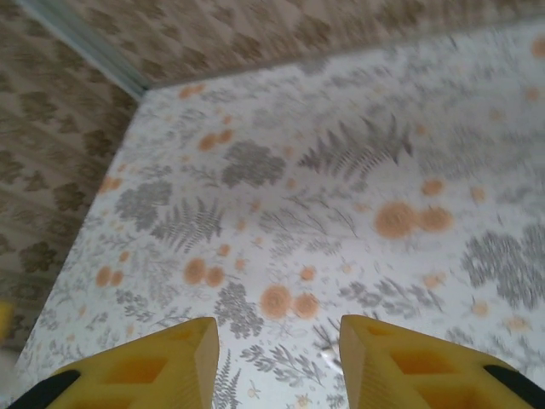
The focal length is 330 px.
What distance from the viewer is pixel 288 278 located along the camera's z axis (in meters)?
0.42

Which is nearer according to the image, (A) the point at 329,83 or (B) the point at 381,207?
(B) the point at 381,207

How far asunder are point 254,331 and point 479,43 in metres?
0.46

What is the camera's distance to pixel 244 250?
467 millimetres

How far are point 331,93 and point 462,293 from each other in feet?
1.09

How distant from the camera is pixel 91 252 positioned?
25.35 inches

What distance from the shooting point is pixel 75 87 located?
737mm

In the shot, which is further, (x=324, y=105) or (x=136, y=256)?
(x=136, y=256)

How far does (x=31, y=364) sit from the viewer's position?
59.3 centimetres

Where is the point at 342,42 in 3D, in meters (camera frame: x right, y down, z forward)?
(0.114, -0.273, 0.556)

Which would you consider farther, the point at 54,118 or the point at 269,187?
the point at 54,118

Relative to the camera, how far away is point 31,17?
660mm

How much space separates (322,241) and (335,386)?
0.16 meters

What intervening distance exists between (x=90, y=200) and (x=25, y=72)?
29.2 centimetres

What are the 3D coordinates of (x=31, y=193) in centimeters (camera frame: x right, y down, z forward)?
(-50.5, -2.2, 68.4)

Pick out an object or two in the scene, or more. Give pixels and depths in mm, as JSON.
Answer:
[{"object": "table", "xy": [281, 170], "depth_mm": 494}]

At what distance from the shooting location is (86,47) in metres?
0.73

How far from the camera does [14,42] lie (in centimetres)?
64.1
